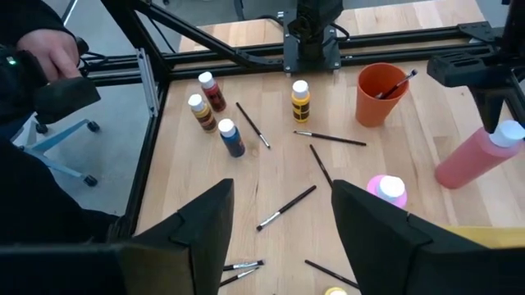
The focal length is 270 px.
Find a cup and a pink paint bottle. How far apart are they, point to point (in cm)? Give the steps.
Cup: pixel (381, 74), depth: about 47.3 cm
Pink paint bottle: pixel (487, 148), depth: about 34.0 cm
Offset in the image plane: about 15.1 cm
Depth offset = 47.3 - 34.0 = 13.3 cm
Distance = sqrt(offset in the image plane^2 + depth offset^2) = sqrt(15.1^2 + 13.3^2) = 20.1 cm
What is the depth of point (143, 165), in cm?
56.4
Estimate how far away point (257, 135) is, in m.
0.559
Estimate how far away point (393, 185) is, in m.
0.310
